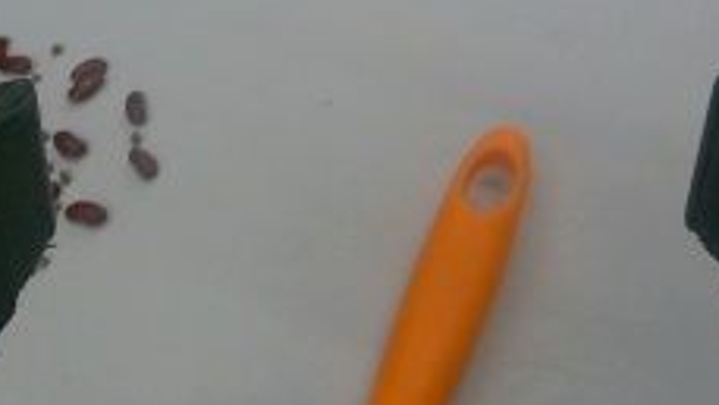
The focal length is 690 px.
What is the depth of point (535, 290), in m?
0.208
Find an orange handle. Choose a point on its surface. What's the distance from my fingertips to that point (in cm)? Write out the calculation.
Where the fingertips would meet: at (373, 149), depth ~ 11.2 cm
Orange handle: at (466, 249), depth ~ 20.7 cm
Ahead = object depth - fingertip depth = 20.7 - 11.2 = 9.5 cm
Right of the fingertips ~ 3.6 cm
Down from the fingertips ~ 3.6 cm
Distance = sqrt(ahead**2 + right**2 + down**2) = sqrt(9.5**2 + 3.6**2 + 3.6**2) = 10.8 cm
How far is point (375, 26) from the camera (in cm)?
28.7
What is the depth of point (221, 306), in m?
0.217
